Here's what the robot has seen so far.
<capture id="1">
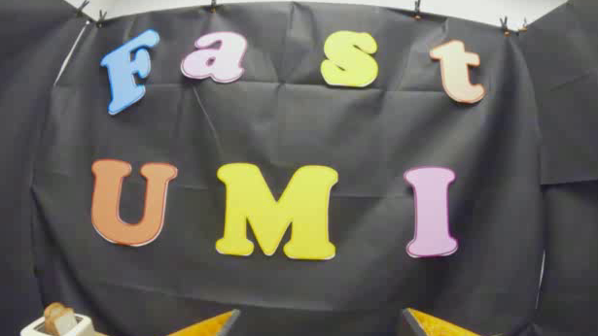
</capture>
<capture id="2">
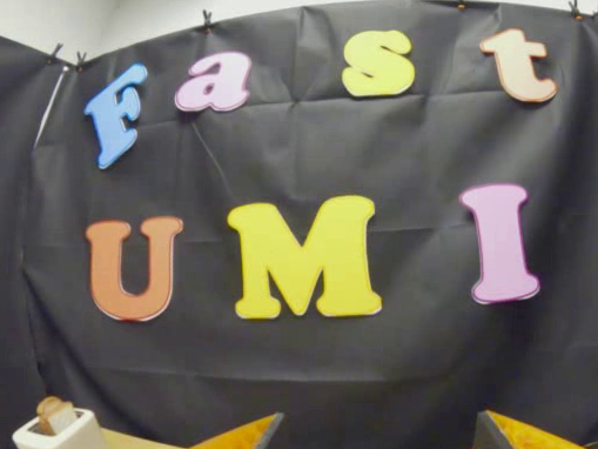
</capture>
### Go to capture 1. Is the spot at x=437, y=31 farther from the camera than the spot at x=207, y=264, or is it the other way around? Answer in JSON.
{"answer": "spot at x=437, y=31"}

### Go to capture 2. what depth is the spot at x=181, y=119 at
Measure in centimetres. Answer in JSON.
{"answer_cm": 94.3}

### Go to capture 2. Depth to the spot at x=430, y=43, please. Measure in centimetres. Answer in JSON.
{"answer_cm": 84.3}

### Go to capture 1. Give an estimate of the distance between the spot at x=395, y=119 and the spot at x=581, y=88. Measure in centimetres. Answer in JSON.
{"answer_cm": 65.7}

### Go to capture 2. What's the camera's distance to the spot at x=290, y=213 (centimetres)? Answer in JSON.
{"answer_cm": 84.4}

